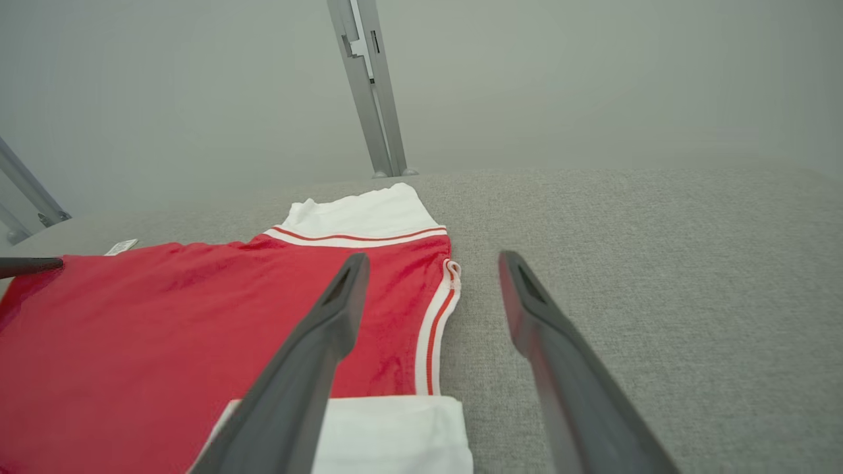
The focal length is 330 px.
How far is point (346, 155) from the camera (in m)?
0.70
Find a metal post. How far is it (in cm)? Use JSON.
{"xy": [363, 89], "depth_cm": 61.5}
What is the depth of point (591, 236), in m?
0.24
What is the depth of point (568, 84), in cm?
56.6
